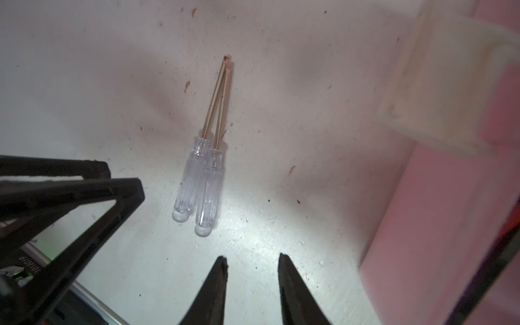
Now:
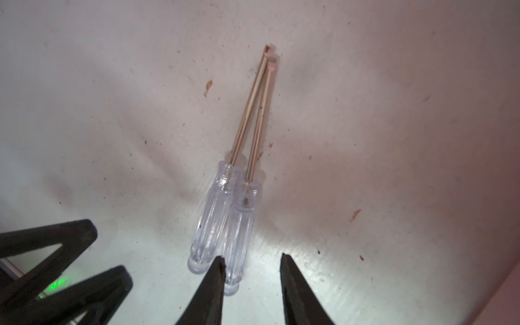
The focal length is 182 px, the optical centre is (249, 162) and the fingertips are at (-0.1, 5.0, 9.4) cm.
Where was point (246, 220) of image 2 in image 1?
[214, 178]
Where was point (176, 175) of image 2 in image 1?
[164, 152]
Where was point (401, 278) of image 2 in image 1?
[326, 214]
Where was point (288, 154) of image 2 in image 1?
[244, 130]
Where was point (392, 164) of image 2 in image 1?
[313, 132]
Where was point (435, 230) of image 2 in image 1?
[344, 175]
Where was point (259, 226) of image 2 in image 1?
[225, 183]
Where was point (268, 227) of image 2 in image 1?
[232, 184]
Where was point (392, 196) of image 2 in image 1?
[315, 154]
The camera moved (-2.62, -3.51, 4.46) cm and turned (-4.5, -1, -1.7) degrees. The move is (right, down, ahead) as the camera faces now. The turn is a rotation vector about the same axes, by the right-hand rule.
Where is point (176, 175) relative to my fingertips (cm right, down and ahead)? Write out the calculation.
Match in image 1: (164, 152)
Lens distortion: small
Corrected for the turn = (164, 152) rotated by (4.5, 1, 1.7) degrees = (168, 135)
Shift in y = 135 − 175 = -40 px
Pixels from centre = 135 − 162 = -27 px
Depth = (focal length × move down − pixels from centre × move ahead) ÷ shift = (182 × (-3.51) − (-27) × 4.46) ÷ (-40) = (-638.82 − (-120.42)) ÷ (-40) = -518.4 ÷ (-40) = 13.0 cm
Right of the camera = (x − centre x) × depth ÷ focal length = (176 − 249) × 13.0 ÷ 182 = -5.2 cm
Down from the camera = (y − centre y) × depth ÷ focal length = (175 − 162) × 13.0 ÷ 182 = 0.9 cm
Offset = (right, down, depth) − fingertips = (-5.2, 0.9, 13.0) − (-0.1, 5.0, 9.4) = (-5.1, -4.1, 3.6) cm
Between the fingers? no
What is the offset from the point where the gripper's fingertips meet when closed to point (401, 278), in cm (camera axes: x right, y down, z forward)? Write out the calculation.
Match in image 1: (326, 214)
Lens distortion: small
Corrected for the turn = (326, 214) rotated by (4.5, 1, 1.7) degrees = (327, 201)
Shift in y = 201 − 278 = -77 px
Pixels from centre = 201 − 162 = 39 px
Depth = (focal length × move down − pixels from centre × move ahead) ÷ shift = (182 × (-3.51) − 39 × 4.46) ÷ (-77) = (-638.82 − 173.94) ÷ (-77) = -812.76 ÷ (-77) = 10.6 cm
Right of the camera ≈ 8.9 cm
Down from the camera ≈ 6.4 cm
Offset = (right, down, depth) − fingertips = (8.9, 6.4, 10.6) − (-0.1, 5.0, 9.4) = (9.0, 1.4, 1.2) cm
Between the fingers? no
